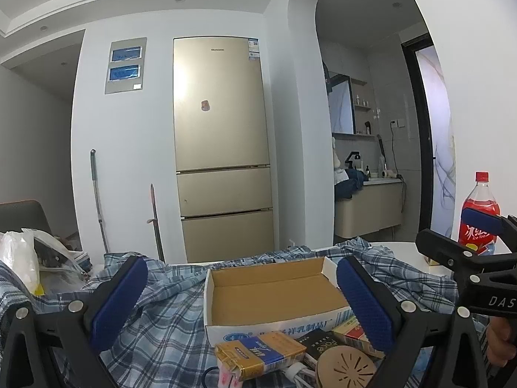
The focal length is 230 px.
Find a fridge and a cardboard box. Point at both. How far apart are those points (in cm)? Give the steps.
Fridge: at (219, 109), depth ≈ 118.4 cm
Cardboard box: at (295, 298), depth ≈ 35.9 cm
Offset across the image ≈ 67.1 cm
Depth offset = 118.4 − 35.9 = 82.5 cm
Straight-line distance = √(offset across the image² + depth offset²) = √(67.1² + 82.5²) = 106.3 cm
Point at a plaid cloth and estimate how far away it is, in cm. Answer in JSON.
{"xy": [159, 356], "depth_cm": 21.8}
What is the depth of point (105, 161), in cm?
150.6
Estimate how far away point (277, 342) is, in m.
0.216
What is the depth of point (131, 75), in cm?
148.3
